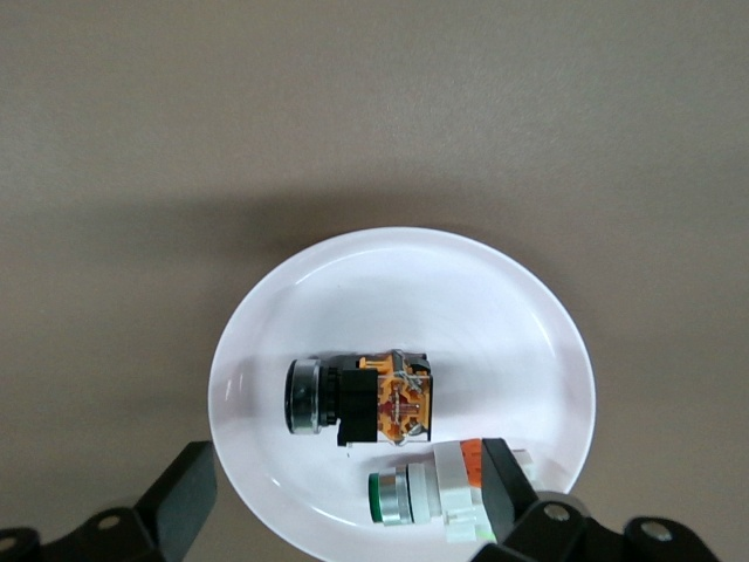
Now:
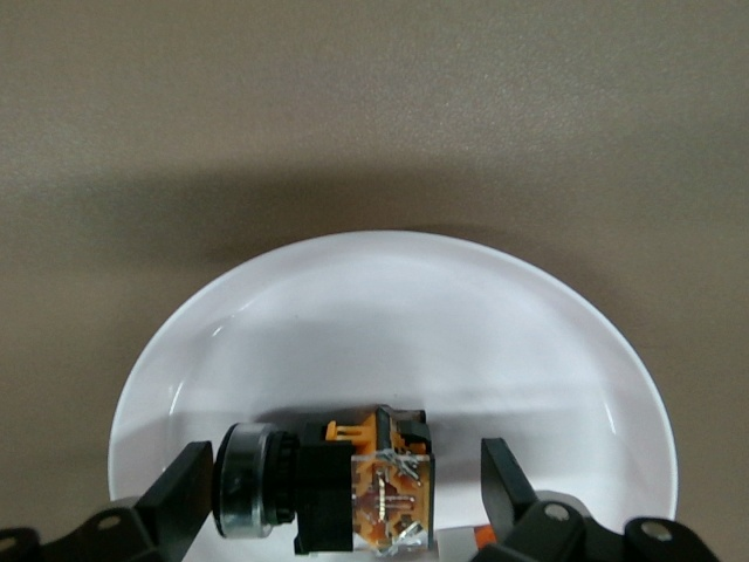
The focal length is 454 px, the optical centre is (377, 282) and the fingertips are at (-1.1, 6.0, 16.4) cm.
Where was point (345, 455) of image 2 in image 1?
[373, 376]
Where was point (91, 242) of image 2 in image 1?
[180, 242]
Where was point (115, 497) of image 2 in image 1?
[212, 414]
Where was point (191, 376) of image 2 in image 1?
[263, 329]
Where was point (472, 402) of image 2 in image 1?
[459, 348]
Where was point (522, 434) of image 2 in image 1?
[493, 371]
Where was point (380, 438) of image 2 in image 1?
[396, 366]
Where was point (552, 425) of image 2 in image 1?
[515, 366]
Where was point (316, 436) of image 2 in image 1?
[353, 365]
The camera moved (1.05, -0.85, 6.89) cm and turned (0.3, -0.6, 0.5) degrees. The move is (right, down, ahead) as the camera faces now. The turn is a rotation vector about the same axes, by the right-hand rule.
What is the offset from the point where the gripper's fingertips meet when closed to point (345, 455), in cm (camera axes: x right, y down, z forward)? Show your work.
Match in image 1: (373, 376)
Lens distortion: small
Corrected for the turn = (373, 376) rotated by (-0.3, 0.6, -0.5) degrees = (379, 378)
Disparity in y = 378 - 455 = -77 px
Pixels from centre = 378 - 282 = 96 px
Depth = (focal length * move down - pixels from centre * move ahead) / disparity = (454 * (-0.85) - 96 * 6.89) / (-77) = (-385.9 - 661.44) / (-77) = -1047.34 / (-77) = 13.6 cm
Right of the camera = (x - centre x) * depth / focal length = (345 - 377) * 13.6 / 454 = -1.0 cm
Down from the camera = (y - centre y) * depth / focal length = (455 - 282) * 13.6 / 454 = 5.2 cm
Offset = (right, down, depth) - fingertips = (-1.0, 5.2, 13.6) - (-1.1, 6.0, 16.4) = (0.1, -0.8, -2.8) cm
If I closed now, would that point be between the fingertips? maybe
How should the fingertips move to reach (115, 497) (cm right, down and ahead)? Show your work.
Match in image 1: (212, 414)
Lens distortion: small
Corrected for the turn = (212, 414) rotated by (-0.3, 0.6, -0.5) degrees = (218, 417)
Disparity in x = 218 - 115 = 103 px
Pixels from centre = 218 - 377 = -159 px
Depth = (focal length * move right - pixels from centre * move ahead) / disparity = (454 * 1.05 - (-159) * 6.89) / 103 = (476.7 - (-1095.51)) / 103 = 1572.21 / 103 = 15.3 cm
Right of the camera = (x - centre x) * depth / focal length = (115 - 377) * 15.3 / 454 = -8.8 cm
Down from the camera = (y - centre y) * depth / focal length = (497 - 282) * 15.3 / 454 = 7.2 cm
Offset = (right, down, depth) - fingertips = (-8.8, 7.2, 15.3) - (-1.1, 6.0, 16.4) = (-7.7, 1.2, -1.1) cm
If I closed now, would that point be between the fingertips? no
